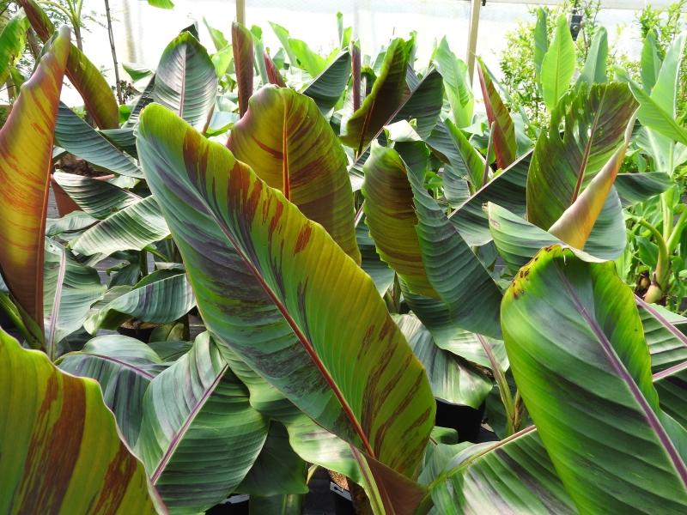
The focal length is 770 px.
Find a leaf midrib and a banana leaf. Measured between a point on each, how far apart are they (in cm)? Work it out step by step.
Leaf midrib: at (294, 330), depth ≈ 111.8 cm
Banana leaf: at (285, 297), depth ≈ 110.2 cm
Gap in the image plane ≈ 5.0 cm
Depth gap = 111.8 − 110.2 = 1.6 cm
Total distance = √(gap in the image plane² + depth gap²) = √(5.0² + 1.6²) = 5.2 cm
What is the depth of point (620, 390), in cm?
99.3
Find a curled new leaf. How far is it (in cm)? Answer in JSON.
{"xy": [299, 159], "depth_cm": 137.8}
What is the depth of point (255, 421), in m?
1.445
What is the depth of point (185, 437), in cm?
136.9
